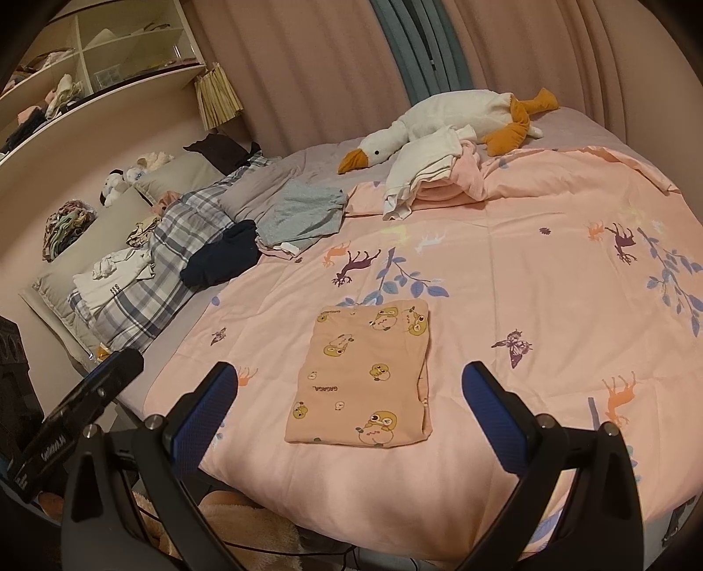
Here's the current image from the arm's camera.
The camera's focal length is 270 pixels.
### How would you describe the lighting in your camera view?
Dim, warm indoor light

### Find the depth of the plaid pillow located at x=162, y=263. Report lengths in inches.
around 29.8 inches

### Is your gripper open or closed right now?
Your gripper is open.

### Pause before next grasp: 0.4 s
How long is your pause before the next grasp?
The pause before the next grasp is 0.4 s.

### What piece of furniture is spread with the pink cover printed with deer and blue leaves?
Bed

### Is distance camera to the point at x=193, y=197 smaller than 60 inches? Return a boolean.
true

